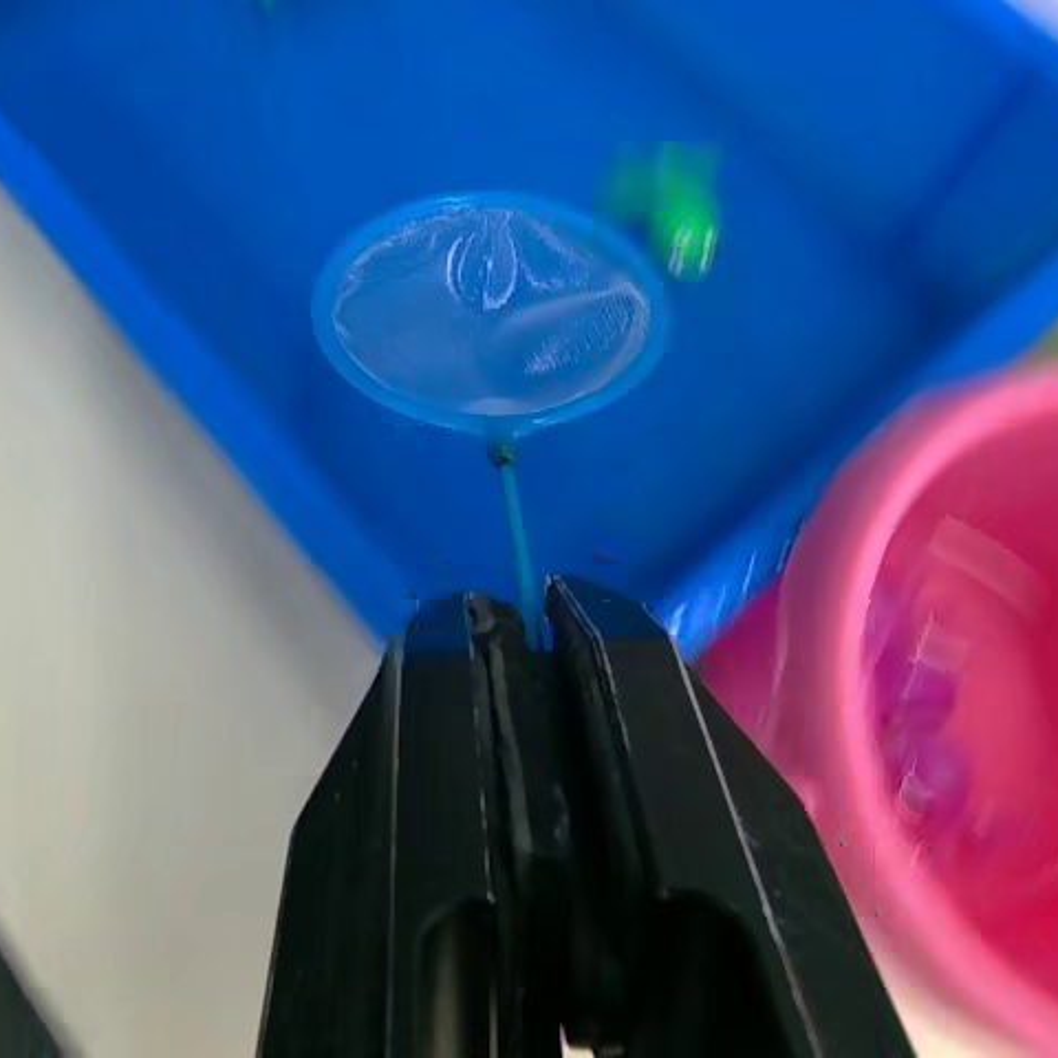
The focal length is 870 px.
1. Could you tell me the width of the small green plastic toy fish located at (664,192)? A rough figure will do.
roughly 3cm
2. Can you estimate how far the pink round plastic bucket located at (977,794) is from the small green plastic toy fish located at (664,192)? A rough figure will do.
Roughly 18cm in a straight line.
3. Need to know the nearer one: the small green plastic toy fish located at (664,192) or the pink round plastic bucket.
The closer one is the pink round plastic bucket.
